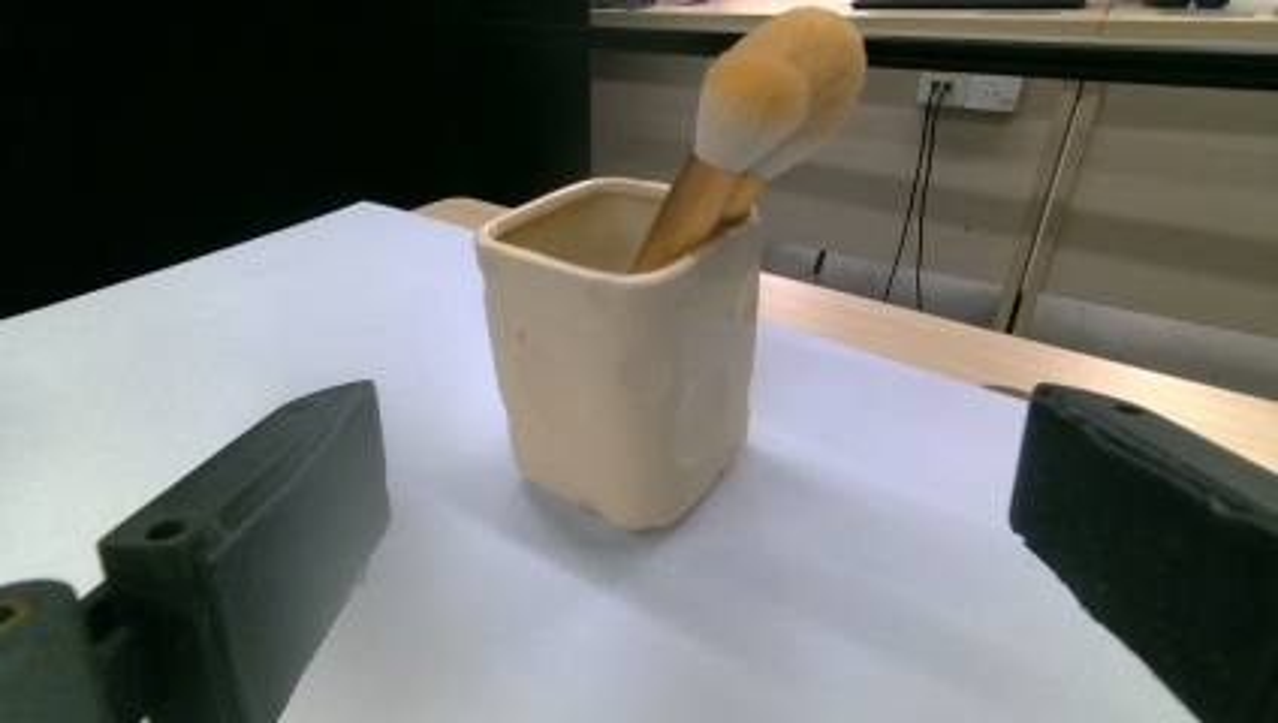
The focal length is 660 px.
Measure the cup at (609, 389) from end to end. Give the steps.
Physical size ~ 13.2 cm
Edges: (602, 515), (623, 178)
Size in the image = sqrt((623 - 602)**2 + (515 - 178)**2) = 338 px
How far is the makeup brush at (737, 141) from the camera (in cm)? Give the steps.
Physical size ~ 5.9 cm
Edges: (695, 250), (770, 56)
Size in the image = sqrt((770 - 695)**2 + (250 - 56)**2) = 208 px
Depth = focal length * physical size / size in the image = 660 * 5.9 / 208 = 18.7 cm
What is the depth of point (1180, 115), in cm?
105.6
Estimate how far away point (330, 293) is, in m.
0.438
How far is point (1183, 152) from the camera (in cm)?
107.5
